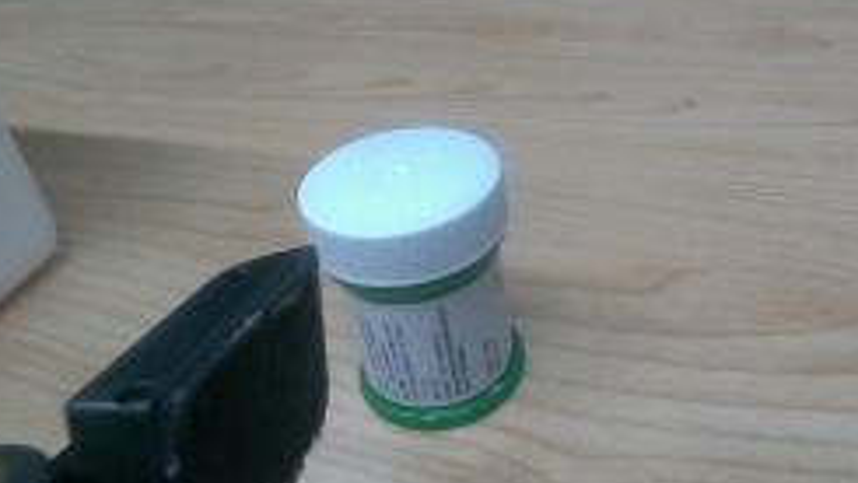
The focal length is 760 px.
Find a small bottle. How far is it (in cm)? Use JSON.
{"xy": [404, 190], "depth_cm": 14.7}
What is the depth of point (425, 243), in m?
0.139
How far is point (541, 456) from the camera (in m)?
0.161
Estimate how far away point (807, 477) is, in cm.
15.3
